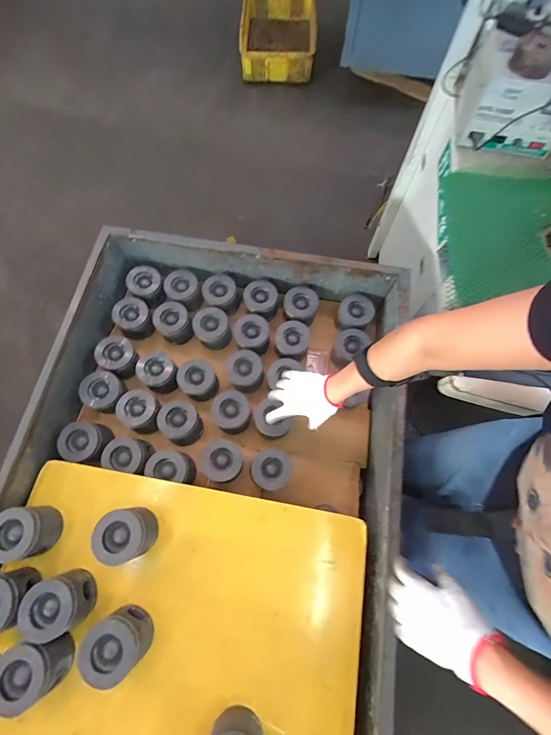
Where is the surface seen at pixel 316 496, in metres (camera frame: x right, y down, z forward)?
(0.092, 0.290, 0.732)

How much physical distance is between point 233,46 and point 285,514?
227.7cm

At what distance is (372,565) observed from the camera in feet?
2.03

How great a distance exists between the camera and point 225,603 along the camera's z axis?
0.57m

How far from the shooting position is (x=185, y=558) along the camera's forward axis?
0.59m

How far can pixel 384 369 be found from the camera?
0.44 meters

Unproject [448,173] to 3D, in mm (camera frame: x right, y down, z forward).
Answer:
(417, -467, 782)

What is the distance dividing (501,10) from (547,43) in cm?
11.3

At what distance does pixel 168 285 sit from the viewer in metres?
0.83

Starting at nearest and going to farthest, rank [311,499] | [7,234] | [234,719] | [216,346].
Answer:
[234,719]
[311,499]
[216,346]
[7,234]

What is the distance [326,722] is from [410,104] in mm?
2550

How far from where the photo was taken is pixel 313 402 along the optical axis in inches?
24.11

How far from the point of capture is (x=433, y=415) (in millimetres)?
1127

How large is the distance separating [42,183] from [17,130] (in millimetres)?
251

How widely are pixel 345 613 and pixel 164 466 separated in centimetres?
43.1

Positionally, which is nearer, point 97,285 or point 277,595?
point 277,595

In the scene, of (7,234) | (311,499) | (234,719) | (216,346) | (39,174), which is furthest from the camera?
(39,174)

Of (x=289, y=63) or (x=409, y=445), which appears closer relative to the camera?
(x=409, y=445)

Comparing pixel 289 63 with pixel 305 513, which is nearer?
pixel 305 513

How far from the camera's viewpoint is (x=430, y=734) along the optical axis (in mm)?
1268

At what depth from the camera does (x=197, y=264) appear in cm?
84.2

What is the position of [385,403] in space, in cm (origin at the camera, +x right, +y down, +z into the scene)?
(24.6, 8.1, 72.4)

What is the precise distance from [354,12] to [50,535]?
215.6cm
